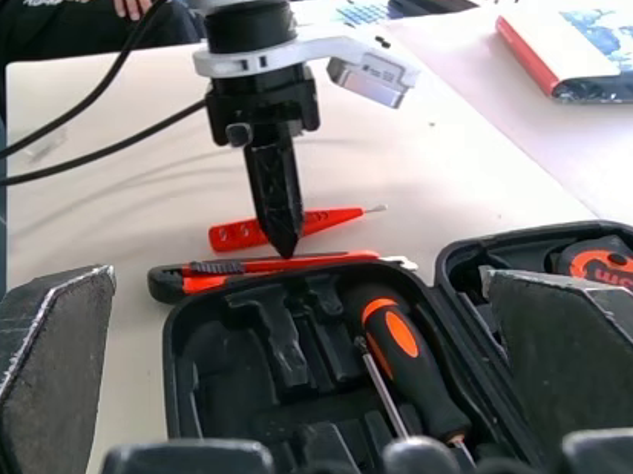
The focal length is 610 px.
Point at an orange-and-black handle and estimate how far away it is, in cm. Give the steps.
Location: (402, 355)
Edges: (387, 375), (429, 351)
Size in pixels = √((429 − 387)² + (375 − 351)²) = 48 px
True size ≈ 2.2 cm
Depth = focal length × true size ÷ size in pixels = 610 × 2.2 ÷ 48 = 28.0 cm
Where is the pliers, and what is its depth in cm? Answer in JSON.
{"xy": [170, 283], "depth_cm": 32.0}
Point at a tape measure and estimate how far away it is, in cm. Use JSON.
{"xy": [603, 260], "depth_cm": 31.9}
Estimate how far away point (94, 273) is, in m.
0.092
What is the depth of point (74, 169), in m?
0.423
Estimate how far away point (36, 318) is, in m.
0.071
